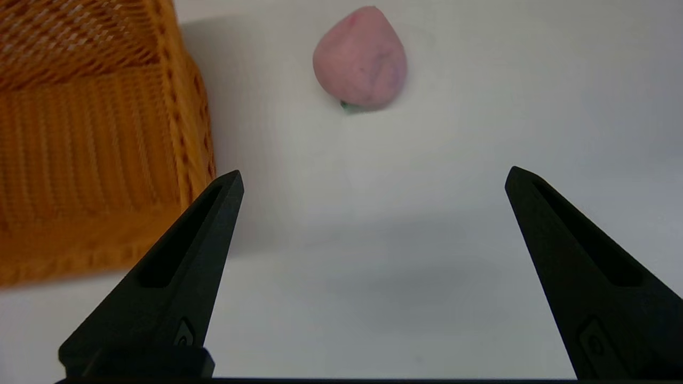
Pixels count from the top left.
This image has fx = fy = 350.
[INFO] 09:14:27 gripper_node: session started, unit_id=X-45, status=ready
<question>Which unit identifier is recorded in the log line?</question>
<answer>X-45</answer>
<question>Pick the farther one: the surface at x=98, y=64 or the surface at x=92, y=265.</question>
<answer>the surface at x=98, y=64</answer>
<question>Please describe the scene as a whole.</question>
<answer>A pink, rounded object resembling a peach rests on a white surface near the top of the view. Part of an orange-brown woven basket is visible on the left. Two black gripper fingers extend into the view from the lower left and lower right, with an open space between them.</answer>
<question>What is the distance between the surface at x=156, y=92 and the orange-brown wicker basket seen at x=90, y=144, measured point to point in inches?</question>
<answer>around 2.9 inches</answer>
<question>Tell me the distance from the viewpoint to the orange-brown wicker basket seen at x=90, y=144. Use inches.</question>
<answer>around 11.6 inches</answer>
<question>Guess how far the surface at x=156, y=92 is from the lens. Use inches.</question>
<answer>around 11.4 inches</answer>
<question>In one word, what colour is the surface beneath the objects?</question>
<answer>White</answer>
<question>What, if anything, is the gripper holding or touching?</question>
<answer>The gripper is not holding anything.</answer>
